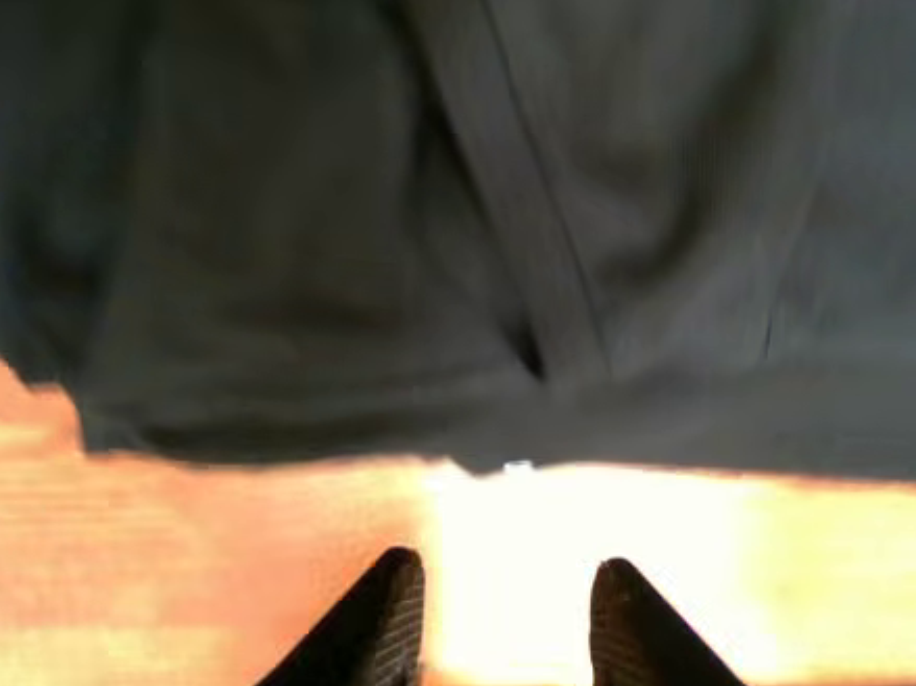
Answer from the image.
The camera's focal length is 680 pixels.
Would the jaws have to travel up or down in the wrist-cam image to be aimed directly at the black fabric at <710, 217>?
Up
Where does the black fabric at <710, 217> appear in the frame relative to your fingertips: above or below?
Above
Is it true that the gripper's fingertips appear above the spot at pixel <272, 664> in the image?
Yes
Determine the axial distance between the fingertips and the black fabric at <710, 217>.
Roughly 4.9 in
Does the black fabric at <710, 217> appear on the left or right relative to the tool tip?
Right
